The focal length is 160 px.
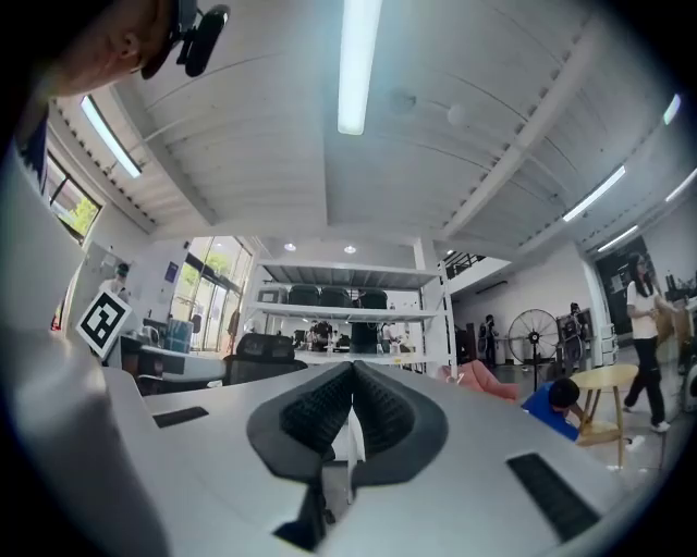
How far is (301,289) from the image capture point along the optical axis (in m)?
1.671

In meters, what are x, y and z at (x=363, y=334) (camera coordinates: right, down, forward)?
(0.153, 0.753, 2.221)

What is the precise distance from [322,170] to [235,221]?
1.876 m

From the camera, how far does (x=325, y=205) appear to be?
2.062 metres

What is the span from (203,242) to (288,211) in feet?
14.140

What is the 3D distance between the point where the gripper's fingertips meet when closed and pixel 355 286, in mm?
2133

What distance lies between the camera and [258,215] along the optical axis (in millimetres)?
2434

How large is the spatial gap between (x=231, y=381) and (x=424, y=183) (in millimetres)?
2789

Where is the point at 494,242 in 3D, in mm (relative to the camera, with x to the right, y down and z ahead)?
(3032, -816, 2814)

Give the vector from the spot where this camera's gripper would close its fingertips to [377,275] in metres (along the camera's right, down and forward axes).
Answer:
(0.298, -0.106, 1.780)

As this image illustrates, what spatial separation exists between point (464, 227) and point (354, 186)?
2113 mm

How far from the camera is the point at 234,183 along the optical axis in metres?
1.793

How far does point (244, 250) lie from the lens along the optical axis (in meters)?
6.742

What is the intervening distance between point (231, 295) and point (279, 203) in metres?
5.491

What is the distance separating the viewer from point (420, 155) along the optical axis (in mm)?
1510

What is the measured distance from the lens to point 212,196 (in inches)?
75.83

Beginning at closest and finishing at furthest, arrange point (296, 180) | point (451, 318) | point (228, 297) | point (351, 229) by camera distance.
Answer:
point (451, 318) → point (296, 180) → point (351, 229) → point (228, 297)

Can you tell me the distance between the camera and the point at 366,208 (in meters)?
2.363

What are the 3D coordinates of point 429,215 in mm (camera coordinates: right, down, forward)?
(1252, -1044, 2428)

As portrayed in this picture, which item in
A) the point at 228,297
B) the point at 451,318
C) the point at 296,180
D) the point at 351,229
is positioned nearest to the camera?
the point at 451,318

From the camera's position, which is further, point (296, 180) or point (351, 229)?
point (351, 229)

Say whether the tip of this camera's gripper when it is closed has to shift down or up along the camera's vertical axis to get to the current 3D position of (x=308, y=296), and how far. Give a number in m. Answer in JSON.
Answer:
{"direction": "down", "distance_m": 0.113}

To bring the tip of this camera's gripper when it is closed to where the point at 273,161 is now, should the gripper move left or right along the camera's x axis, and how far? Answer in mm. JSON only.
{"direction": "left", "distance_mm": 913}

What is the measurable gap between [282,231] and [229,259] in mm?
5010

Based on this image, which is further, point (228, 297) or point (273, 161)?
point (228, 297)

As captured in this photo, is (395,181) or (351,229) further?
(351,229)

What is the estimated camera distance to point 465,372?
1.857 meters
